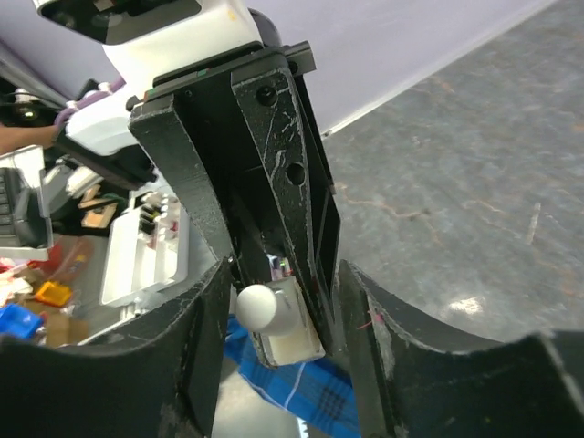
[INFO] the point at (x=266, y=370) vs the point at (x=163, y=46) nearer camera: the point at (x=163, y=46)
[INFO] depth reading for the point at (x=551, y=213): 511 millimeters
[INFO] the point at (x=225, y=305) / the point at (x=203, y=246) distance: 774 millimeters
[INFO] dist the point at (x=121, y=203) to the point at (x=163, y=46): 2457 millimeters
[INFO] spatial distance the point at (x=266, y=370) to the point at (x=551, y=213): 497 millimeters
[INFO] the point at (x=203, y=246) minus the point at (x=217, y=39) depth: 739 millimeters
